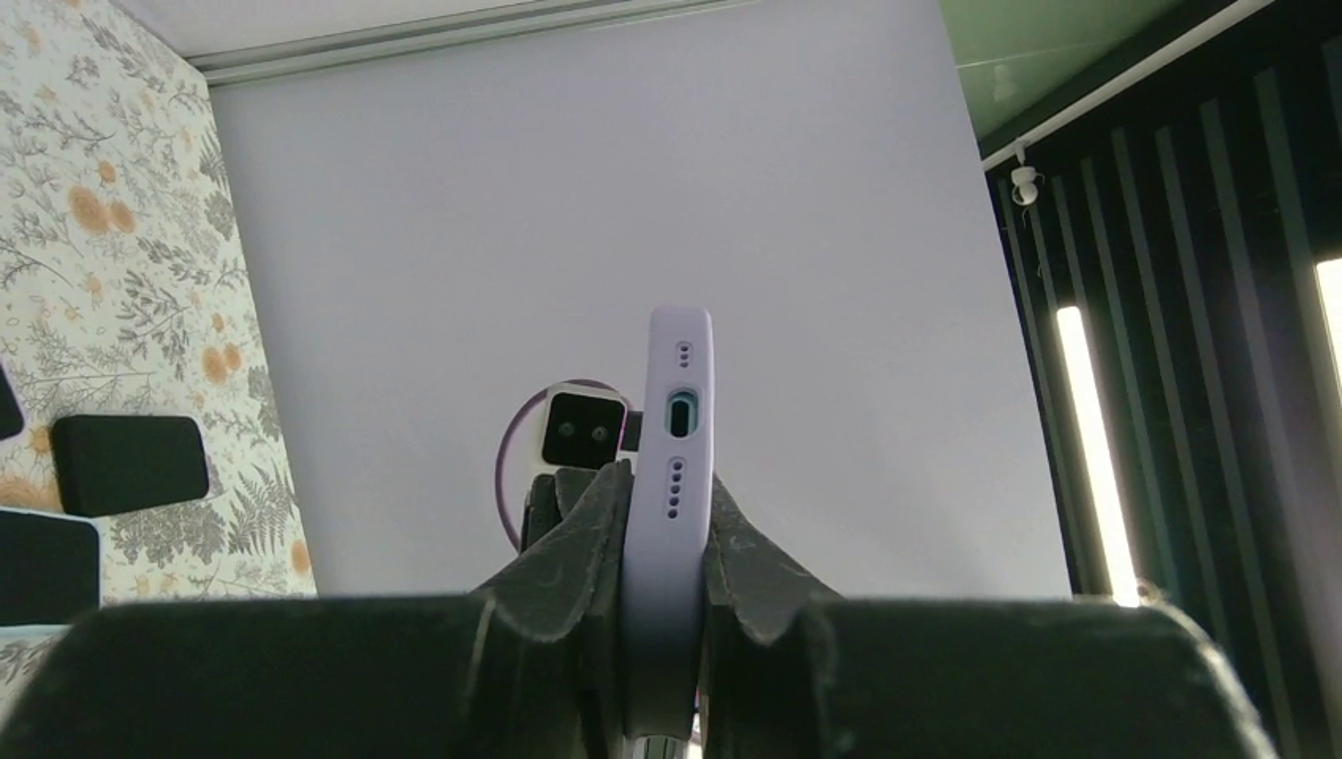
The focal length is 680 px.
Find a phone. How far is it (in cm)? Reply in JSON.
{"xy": [673, 470], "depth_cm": 10.5}
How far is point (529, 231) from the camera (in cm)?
85.9
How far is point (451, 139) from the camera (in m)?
0.85
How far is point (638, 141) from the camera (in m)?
0.87
